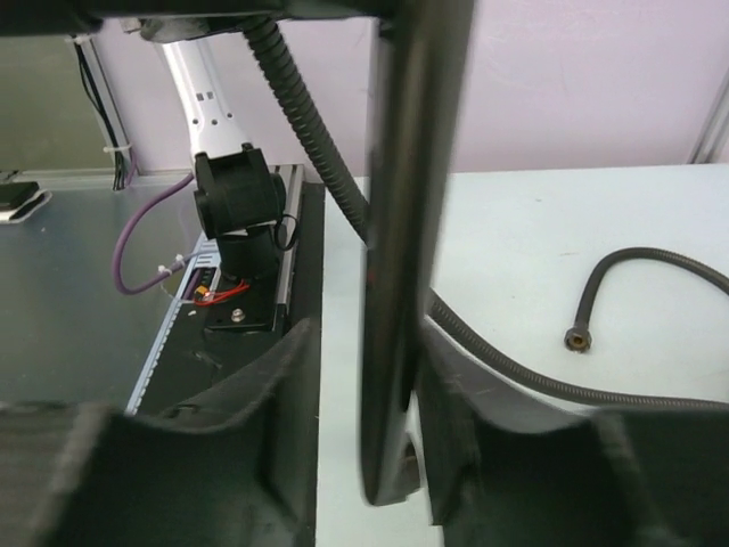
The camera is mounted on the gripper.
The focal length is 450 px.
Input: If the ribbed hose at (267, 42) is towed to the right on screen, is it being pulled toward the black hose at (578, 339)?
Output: yes
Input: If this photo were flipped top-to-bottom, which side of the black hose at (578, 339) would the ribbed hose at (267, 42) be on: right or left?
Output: left
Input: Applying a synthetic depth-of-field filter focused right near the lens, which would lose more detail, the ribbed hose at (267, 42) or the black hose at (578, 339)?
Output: the black hose
